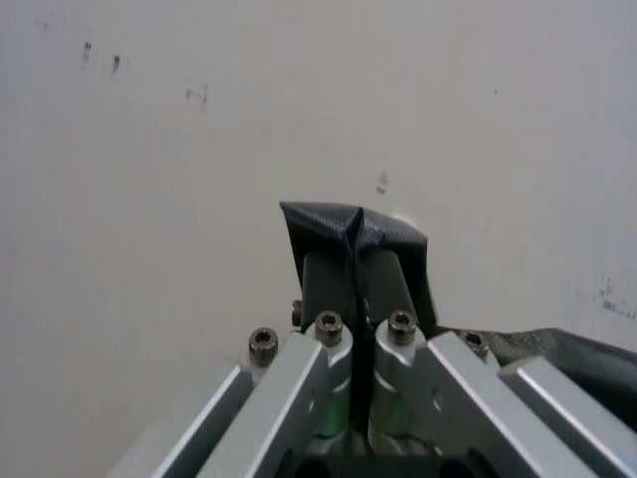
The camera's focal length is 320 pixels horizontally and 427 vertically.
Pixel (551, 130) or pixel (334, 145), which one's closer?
pixel (334, 145)

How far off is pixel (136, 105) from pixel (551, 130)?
around 69.9 centimetres

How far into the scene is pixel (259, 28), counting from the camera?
around 43.1 centimetres

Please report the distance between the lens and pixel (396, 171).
around 50.9 centimetres

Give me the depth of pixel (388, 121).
around 50.0 centimetres

